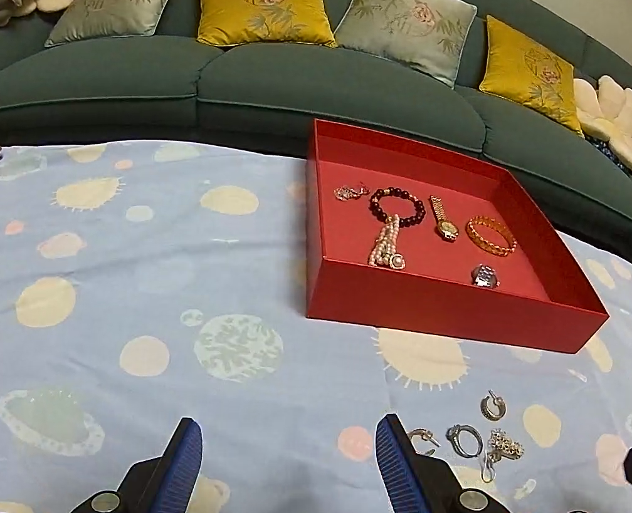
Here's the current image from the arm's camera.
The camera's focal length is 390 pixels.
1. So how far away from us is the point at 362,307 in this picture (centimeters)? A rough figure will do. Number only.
24
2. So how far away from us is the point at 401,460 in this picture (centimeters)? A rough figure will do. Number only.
9
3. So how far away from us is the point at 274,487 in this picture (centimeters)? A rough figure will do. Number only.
16
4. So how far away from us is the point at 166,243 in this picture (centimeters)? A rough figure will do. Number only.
28
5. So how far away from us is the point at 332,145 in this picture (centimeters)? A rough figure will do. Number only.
41
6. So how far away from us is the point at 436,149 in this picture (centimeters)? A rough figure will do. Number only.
41
